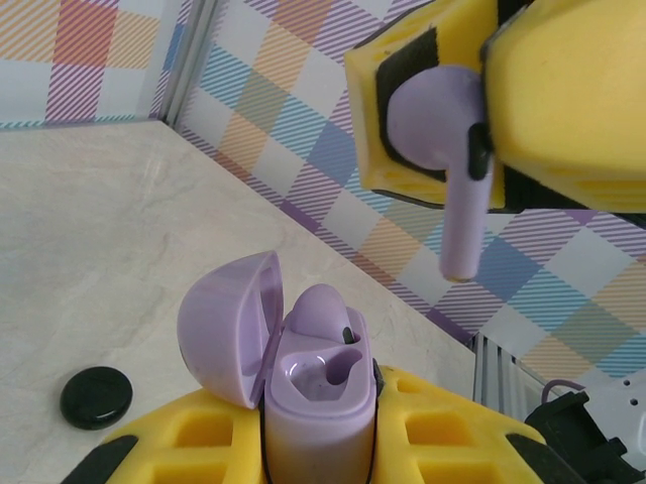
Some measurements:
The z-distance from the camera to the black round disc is 297 millimetres.
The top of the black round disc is 18 millimetres above the table.
